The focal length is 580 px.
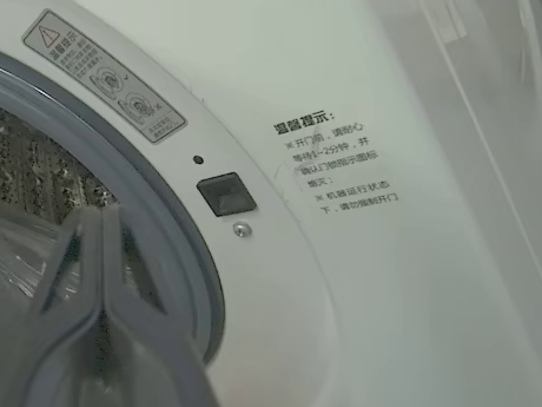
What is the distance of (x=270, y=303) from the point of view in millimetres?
302

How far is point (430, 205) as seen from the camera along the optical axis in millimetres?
208

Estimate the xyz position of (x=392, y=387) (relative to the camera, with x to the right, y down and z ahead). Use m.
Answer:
(0.050, 0.080, 0.292)

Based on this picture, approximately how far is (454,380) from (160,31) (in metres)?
0.189

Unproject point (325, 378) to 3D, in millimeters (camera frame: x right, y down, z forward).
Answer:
(23, 85, 316)

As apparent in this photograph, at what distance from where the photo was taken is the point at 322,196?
0.708ft

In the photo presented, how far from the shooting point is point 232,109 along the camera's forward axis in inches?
7.74

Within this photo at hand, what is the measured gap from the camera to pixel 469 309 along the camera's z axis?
24.1 cm

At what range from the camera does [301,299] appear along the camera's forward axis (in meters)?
0.288

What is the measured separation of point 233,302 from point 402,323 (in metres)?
0.087

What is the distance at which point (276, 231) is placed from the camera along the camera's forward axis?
10.23 inches

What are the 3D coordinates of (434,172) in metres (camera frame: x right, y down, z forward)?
(0.047, -0.010, 0.198)

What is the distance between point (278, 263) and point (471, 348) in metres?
0.077

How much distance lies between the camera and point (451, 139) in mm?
207

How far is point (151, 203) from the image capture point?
0.268 m
